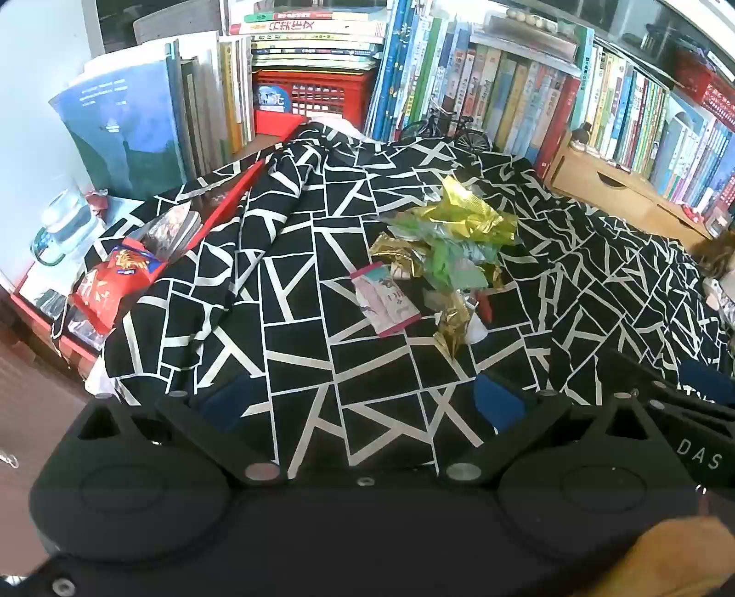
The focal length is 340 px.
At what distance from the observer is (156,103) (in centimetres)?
30.9

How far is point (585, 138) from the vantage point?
0.51 meters

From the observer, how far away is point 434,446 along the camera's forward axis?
1.006ft

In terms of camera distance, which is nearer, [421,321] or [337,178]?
[421,321]

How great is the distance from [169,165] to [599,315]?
24.64 inches

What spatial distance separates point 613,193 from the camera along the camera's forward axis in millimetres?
534

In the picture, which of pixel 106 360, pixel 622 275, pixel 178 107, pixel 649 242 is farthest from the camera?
pixel 649 242

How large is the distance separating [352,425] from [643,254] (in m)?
0.63

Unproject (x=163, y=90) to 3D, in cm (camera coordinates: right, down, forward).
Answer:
(-23.4, -23.1, 29.8)

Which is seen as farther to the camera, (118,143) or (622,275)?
(622,275)

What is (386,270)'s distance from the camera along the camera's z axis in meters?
0.41

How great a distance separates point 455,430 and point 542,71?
1.903 ft

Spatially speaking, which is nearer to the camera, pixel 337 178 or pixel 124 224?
pixel 124 224

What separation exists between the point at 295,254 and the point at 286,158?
0.15 meters

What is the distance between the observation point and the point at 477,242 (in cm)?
39.4

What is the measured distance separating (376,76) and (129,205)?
1.507ft

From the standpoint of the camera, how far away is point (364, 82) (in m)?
0.51

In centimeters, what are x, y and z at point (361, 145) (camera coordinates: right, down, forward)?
(-0.6, -24.6, 55.0)

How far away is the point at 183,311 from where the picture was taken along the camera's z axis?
1.065ft

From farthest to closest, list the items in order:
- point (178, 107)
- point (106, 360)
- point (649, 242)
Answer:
point (649, 242), point (178, 107), point (106, 360)

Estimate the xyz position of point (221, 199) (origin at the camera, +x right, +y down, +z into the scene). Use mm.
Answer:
(-194, -124, 428)

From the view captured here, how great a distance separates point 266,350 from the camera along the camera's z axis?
35.4cm

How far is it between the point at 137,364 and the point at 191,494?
12.21 inches
